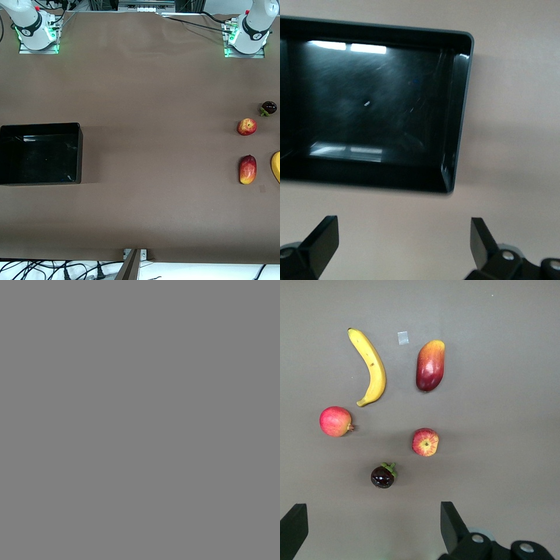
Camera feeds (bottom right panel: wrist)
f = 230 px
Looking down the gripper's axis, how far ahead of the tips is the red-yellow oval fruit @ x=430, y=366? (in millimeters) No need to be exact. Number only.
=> 360
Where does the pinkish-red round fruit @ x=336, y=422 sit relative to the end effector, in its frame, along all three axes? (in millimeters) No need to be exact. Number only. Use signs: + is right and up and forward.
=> -119, 30, 383
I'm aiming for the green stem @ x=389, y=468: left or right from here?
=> right
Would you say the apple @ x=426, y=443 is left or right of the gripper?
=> right
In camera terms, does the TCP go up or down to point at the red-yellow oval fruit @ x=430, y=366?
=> up
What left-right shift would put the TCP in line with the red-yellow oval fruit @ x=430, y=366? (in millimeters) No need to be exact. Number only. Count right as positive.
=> 101
